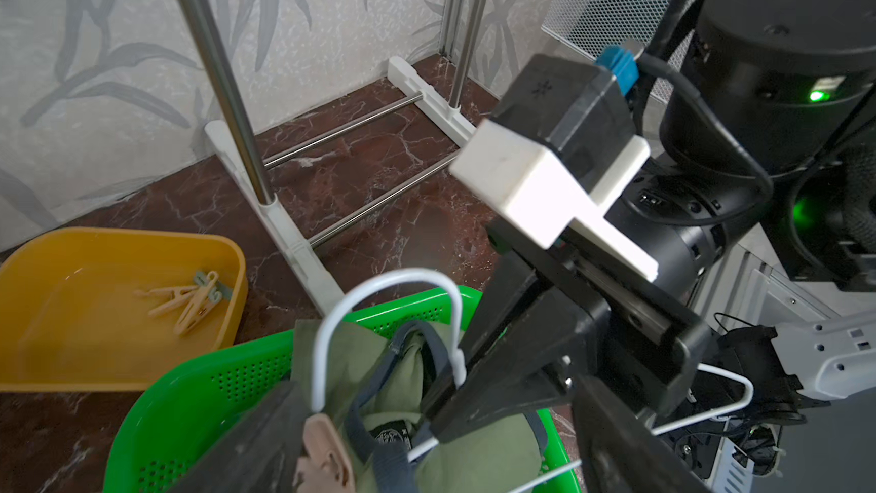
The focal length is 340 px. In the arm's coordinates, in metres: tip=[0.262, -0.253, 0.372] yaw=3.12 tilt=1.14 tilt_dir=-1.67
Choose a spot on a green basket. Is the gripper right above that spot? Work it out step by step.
Green basket: at (200, 397)
Spot straight below the gripper: (383, 469)
Gap right in the picture ≈ -0.185 m
Gap up in the picture ≈ 0.050 m
Picture right, in the arm's axes = (cos(yaw), sin(yaw)) = (cos(3.12), sin(3.12)) = (-1.000, 0.022)
Picture up, in the arm's axes = (-sin(yaw), cos(yaw)) = (-0.022, -1.000)
Move = gap right · picture right + gap up · picture up = -0.185 · (-1.000, 0.022) + 0.050 · (-0.022, -1.000) = (0.184, -0.054) m
Goal = tip + move = (0.262, -0.253) + (0.184, -0.054) = (0.446, -0.307) m
Distance to move = √(0.184² + (-0.054)²) = 0.192 m
Lined up (within 0.02 m)? 0.192 ≥ 0.02, so no
